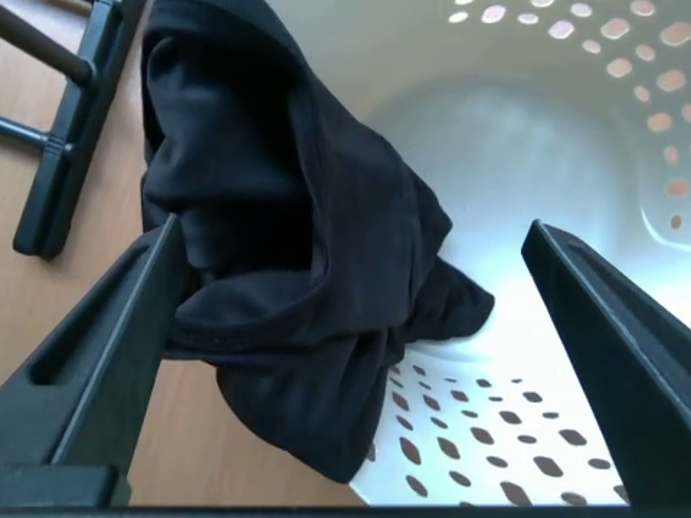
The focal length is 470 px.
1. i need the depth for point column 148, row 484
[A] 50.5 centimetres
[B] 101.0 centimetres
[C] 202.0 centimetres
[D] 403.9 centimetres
A
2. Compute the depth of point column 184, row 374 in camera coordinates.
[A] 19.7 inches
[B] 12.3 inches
A
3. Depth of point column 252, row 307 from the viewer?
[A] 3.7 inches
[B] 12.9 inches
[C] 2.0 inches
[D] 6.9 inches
D
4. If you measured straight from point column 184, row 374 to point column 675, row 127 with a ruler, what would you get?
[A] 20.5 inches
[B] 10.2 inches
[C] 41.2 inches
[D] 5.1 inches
A
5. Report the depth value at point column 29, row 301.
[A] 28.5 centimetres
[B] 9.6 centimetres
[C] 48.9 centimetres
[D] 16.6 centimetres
C
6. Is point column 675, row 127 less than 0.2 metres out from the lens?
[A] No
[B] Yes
A
